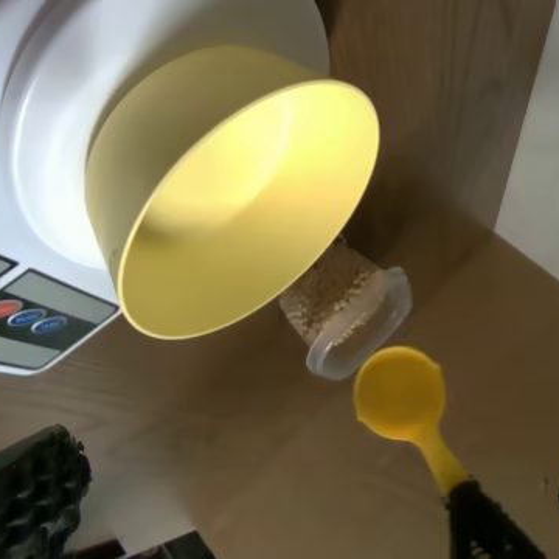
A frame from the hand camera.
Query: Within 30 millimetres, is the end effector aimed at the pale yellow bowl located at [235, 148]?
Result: No
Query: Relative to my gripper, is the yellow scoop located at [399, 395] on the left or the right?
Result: Right
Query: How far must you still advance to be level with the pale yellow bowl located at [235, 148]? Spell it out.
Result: One hundred forty-seven millimetres
